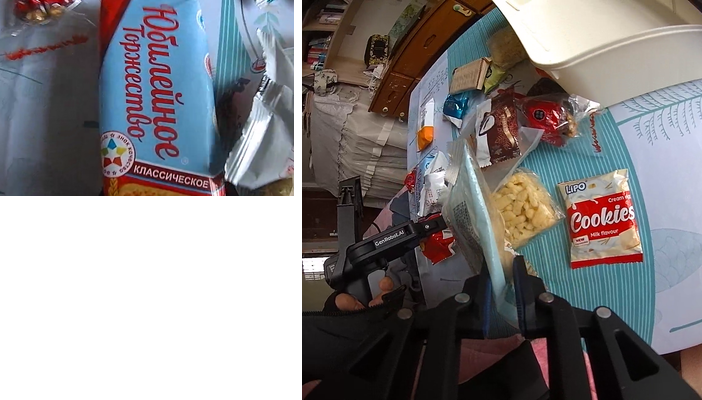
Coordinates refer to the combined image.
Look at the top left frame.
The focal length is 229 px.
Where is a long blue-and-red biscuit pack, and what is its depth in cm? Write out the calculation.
Pixel: (156, 85)
Opposite edges: (100, 142), (218, 133)
Size in pixels = sqrt((218 - 100)^2 + (142 - 133)^2) = 118 px
Physical size ≈ 5.3 cm
Depth = focal length * physical size / size in pixels = 229 * 5.3 / 118 = 10.3 cm
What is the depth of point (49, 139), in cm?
13.7
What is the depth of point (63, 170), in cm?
13.8
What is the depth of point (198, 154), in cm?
9.9
